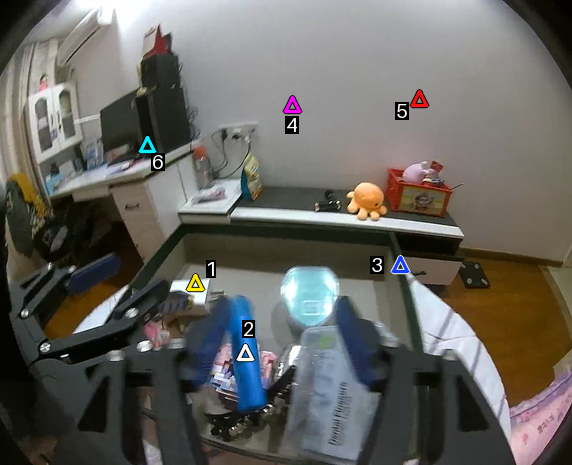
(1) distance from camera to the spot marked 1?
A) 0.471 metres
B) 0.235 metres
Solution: B
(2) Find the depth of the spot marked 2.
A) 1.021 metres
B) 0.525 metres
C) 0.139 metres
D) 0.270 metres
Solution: C
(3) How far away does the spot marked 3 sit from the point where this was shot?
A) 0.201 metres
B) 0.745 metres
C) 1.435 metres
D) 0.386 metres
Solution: A
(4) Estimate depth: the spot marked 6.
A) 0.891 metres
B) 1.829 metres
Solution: A
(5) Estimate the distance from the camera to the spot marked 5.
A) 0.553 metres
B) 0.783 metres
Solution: B
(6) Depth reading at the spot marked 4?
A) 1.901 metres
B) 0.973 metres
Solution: B
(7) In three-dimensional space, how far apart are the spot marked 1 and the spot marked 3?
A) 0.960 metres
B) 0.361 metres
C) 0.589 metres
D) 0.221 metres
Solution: D
